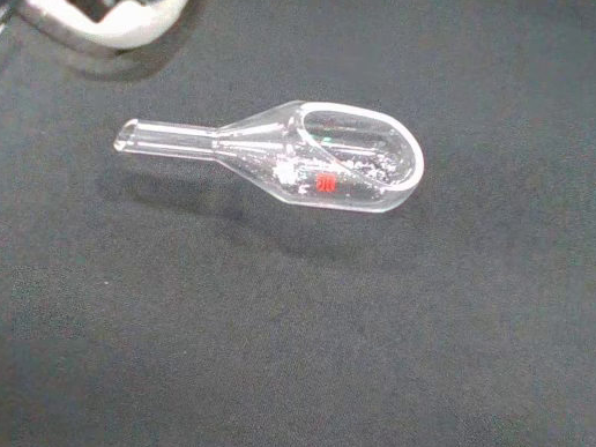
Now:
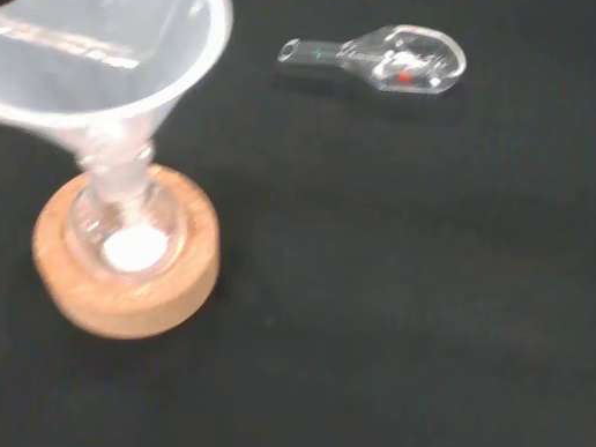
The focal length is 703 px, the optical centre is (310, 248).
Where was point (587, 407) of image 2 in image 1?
out of view
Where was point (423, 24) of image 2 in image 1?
[373, 95]
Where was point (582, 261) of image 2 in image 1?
out of view
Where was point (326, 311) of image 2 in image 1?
out of view
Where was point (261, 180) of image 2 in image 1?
[35, 369]
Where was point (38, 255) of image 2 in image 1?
out of view
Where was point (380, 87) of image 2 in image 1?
[285, 197]
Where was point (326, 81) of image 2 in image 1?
[196, 185]
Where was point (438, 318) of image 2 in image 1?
out of view
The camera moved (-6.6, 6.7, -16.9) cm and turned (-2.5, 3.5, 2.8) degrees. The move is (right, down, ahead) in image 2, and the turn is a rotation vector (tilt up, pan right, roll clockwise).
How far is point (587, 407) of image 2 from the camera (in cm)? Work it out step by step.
Match in image 1: out of view, so can't triangulate
Estimated depth ≈ 33.4 cm
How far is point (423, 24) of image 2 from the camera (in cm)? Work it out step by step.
Match in image 1: (373, 95)
Lens distortion: small
Without the rotation = (373, 95) rotated by (2.5, -3.5, -2.8) degrees = (322, 61)
Parallax in x = 322 - 423 = -101 px
Pixels from centre = 322 - 310 = 12 px
Depth = (focal length * move right - pixels from centre * move ahead) / parallax = (703 * (-6.6) - 12 * (-16.9)) / (-101) = (-4639.8 - (-202.8)) / (-101) = -4437 / (-101) = 43.9 cm
